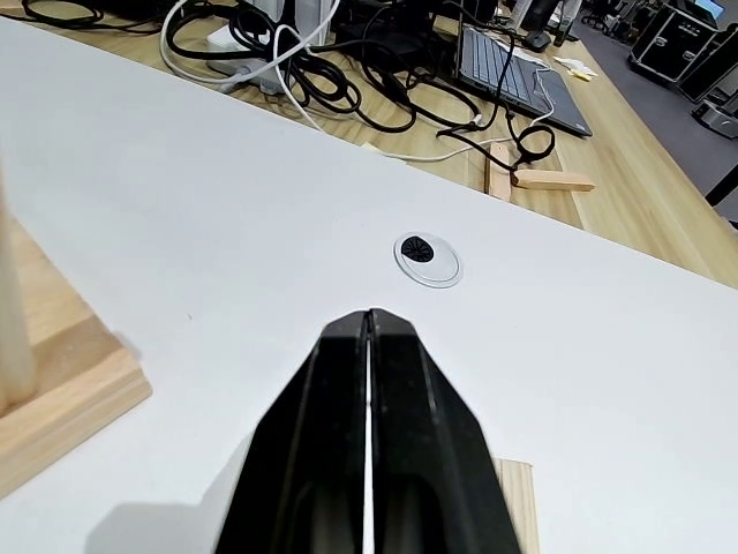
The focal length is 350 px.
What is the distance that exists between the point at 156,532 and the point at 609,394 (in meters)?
0.271

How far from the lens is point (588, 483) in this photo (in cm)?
19.7

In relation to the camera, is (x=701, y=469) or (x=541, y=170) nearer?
(x=701, y=469)

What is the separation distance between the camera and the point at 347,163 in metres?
0.320

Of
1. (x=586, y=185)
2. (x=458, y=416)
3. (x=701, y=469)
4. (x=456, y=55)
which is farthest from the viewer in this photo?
(x=456, y=55)

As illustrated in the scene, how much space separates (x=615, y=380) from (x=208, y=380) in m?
0.268

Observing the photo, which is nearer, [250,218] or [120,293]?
[120,293]

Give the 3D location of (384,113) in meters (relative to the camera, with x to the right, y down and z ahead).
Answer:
(0.019, -0.220, 0.420)

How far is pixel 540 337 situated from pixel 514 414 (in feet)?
0.236

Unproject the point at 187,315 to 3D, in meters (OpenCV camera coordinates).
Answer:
(-0.098, 0.010, 0.189)

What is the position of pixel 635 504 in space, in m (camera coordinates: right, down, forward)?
(0.152, 0.118, 0.197)

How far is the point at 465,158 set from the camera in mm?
411

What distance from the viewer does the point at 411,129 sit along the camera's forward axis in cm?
41.5

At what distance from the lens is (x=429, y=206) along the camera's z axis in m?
0.317

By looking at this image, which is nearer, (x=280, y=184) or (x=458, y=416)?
(x=458, y=416)

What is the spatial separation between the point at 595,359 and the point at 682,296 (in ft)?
0.575

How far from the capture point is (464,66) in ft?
1.822

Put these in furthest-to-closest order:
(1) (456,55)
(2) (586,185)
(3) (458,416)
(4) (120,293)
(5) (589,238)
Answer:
(1) (456,55), (2) (586,185), (5) (589,238), (4) (120,293), (3) (458,416)

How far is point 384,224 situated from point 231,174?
0.123 meters

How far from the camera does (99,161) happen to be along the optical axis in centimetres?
23.5

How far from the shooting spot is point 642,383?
0.841ft

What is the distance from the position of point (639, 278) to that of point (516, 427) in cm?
24.4

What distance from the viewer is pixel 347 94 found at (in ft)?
1.222
